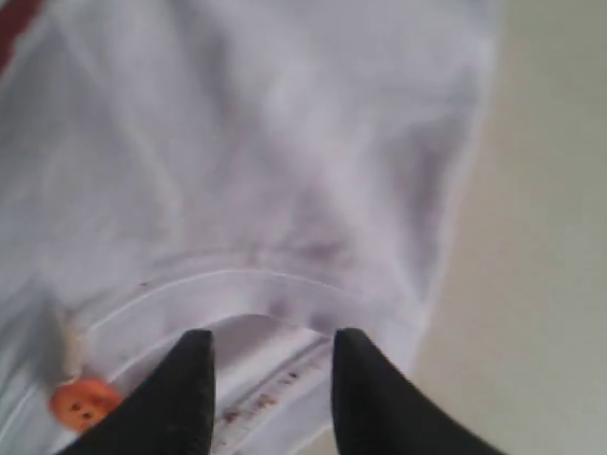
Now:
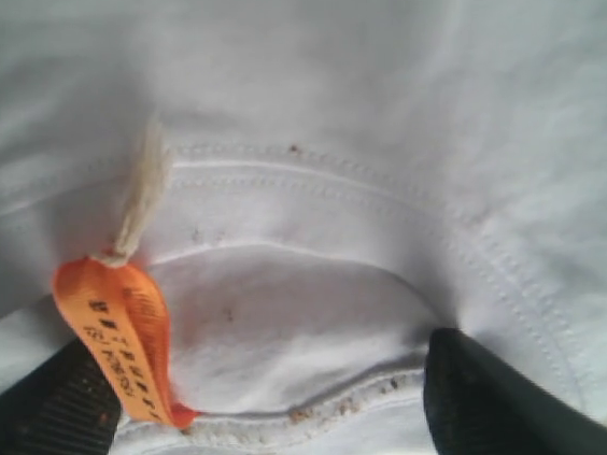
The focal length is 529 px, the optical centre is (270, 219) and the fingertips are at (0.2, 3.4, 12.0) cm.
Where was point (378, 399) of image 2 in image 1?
[287, 389]
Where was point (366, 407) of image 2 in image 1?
[281, 397]
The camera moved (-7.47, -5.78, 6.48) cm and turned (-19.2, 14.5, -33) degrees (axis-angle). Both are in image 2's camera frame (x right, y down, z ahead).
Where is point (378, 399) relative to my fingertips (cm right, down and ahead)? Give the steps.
Match in image 1: (287, 389)
Lens distortion: small
With the camera's turn undone = (287, 389) rotated by (19.2, -14.5, 33) degrees = (113, 162)
Disparity in x = 113 - 378 = -265 px
Pixels from centre = 113 - 270 = -157 px
Depth = (focal length * move right - pixels from centre * move ahead) / disparity = (529 * (-7.47) - (-157) * 6.48) / (-265) = (-3951.63 - (-1017.36)) / (-265) = -2934.27 / (-265) = 11.1 cm
Right of the camera = (x - centre x) * depth / focal length = (378 - 270) * 11.1 / 529 = 2.3 cm
Down from the camera = (y - centre y) * depth / focal length = (399 - 219) * 11.1 / 529 = 3.8 cm
Offset = (right, down, depth) - fingertips = (2.3, 3.8, 11.1) - (0.2, 3.4, 12.0) = (2.1, 0.4, -0.9) cm
Between the fingers? maybe
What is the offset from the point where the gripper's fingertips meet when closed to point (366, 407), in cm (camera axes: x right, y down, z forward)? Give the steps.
Match in image 1: (281, 397)
Lens distortion: small
With the camera's turn undone = (281, 397) rotated by (19.2, -14.5, 33) degrees = (104, 165)
Disparity in x = 104 - 366 = -262 px
Pixels from centre = 104 - 270 = -166 px
Depth = (focal length * move right - pixels from centre * move ahead) / disparity = (529 * (-7.47) - (-166) * 6.48) / (-262) = (-3951.63 - (-1075.68)) / (-262) = -2875.95 / (-262) = 11.0 cm
Right of the camera = (x - centre x) * depth / focal length = (366 - 270) * 11.0 / 529 = 2.0 cm
Down from the camera = (y - centre y) * depth / focal length = (407 - 219) * 11.0 / 529 = 3.9 cm
Offset = (right, down, depth) - fingertips = (2.0, 3.9, 11.0) - (0.2, 3.4, 12.0) = (1.8, 0.5, -1.0) cm
Between the fingers? yes
